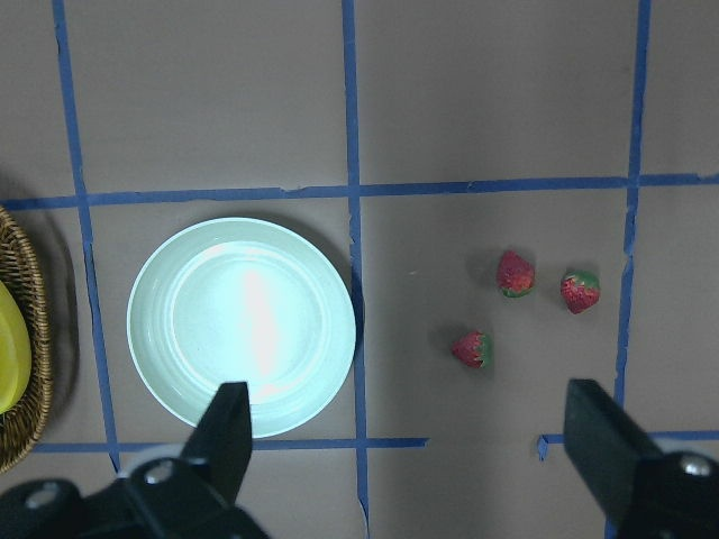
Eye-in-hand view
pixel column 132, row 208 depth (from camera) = 45 cm
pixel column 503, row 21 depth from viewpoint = 42 cm
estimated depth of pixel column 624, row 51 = 42 cm
